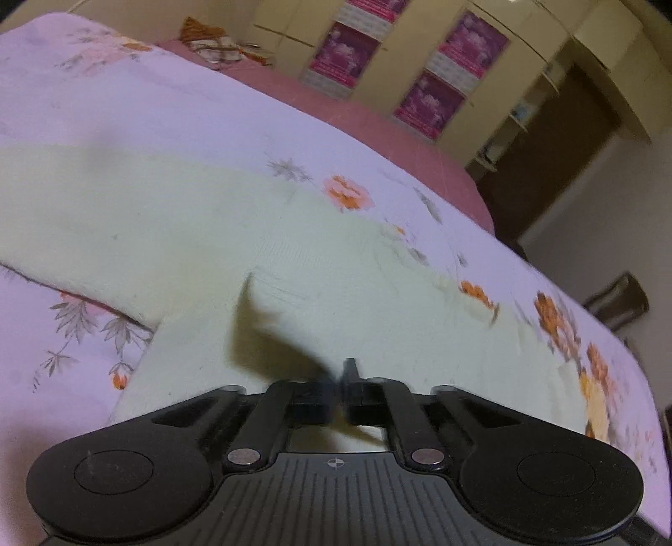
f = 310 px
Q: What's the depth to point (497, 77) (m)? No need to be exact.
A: About 1.62 meters
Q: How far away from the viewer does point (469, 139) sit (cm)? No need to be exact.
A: About 202 centimeters
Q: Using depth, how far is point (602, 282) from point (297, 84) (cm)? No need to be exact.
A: About 258 centimeters
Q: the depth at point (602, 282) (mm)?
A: About 1796 millimeters
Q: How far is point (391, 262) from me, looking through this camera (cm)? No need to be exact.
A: About 23 centimeters
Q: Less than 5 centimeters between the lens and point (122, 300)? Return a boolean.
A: False
